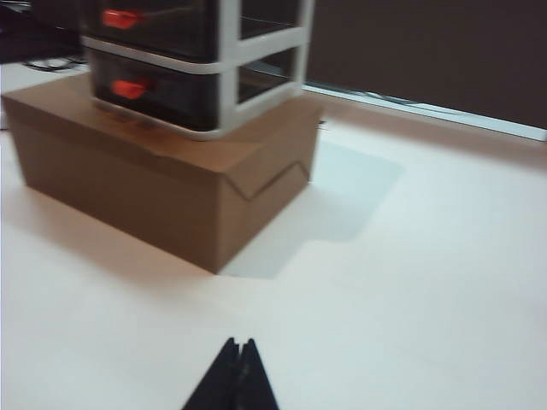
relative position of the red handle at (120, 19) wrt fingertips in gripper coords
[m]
left by 0.103 m, up by 0.050 m, forward by 0.229 m
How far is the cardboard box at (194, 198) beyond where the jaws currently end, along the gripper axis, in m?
0.171 m
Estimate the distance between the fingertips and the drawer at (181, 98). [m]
0.225 m
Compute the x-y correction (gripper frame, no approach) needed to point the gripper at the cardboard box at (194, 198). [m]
left by 0.054 m, down by 0.058 m
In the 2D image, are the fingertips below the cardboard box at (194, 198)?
yes
